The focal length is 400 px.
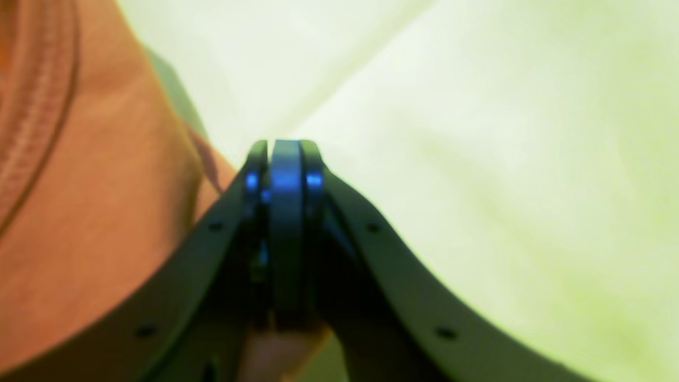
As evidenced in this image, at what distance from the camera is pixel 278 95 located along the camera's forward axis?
14.4 centimetres

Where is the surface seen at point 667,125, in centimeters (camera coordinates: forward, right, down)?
(16.8, 12.4, -2.5)

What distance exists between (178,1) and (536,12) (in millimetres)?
132

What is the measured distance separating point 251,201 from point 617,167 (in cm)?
14.5

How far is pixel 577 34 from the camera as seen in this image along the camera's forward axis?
0.159 m

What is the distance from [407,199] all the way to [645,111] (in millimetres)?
98

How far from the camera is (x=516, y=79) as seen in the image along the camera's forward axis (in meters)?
0.156

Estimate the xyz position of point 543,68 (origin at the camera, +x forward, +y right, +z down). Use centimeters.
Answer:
(15.8, 7.4, -4.5)

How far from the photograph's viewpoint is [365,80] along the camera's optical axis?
14.8 cm

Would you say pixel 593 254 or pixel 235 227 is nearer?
pixel 235 227

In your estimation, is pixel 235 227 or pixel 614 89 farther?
pixel 614 89

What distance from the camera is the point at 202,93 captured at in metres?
0.141

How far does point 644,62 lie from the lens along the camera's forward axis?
16.5 centimetres

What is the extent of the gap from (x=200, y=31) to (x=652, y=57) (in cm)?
17.0

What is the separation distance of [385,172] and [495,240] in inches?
1.88

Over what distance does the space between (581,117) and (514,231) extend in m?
0.050

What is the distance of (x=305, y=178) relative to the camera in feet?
0.312

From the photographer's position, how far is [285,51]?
145 millimetres

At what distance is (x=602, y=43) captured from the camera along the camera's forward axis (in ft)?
0.530

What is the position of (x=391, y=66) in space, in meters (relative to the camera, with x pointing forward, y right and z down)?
(0.149, 0.018, -0.046)
